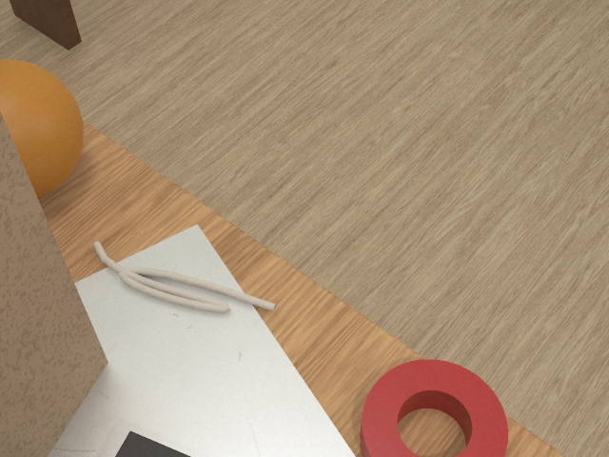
How far away does the surface at (383,219) sit from the point where this was shot? Roughly is fine. Write numbers in words. One hundred fifty-four centimetres.
need distance the surface at (119,427) to the surface at (103,356)
Roughly is fine. Write numbers in words. Three centimetres.
If I'm looking through this camera, how far away is the surface at (162,290)? Roughly is fine. Write numbers in words. Forty-two centimetres.
Is the surface at (495,437) out past 55 centimetres from the camera? No.
Checking: how far is the surface at (103,356) from my camera right now? Roughly is fine. Write numbers in words. Thirty-nine centimetres.
closer one? the surface at (88,149) / the surface at (59,423) The surface at (59,423).
Report the depth value at the surface at (119,427). Roughly is fine. Write numbers in words. Thirty-seven centimetres.
Q: distance between the surface at (383,219) and the surface at (88,149)? Roughly is fine. Write numbers in words. One hundred nine centimetres.
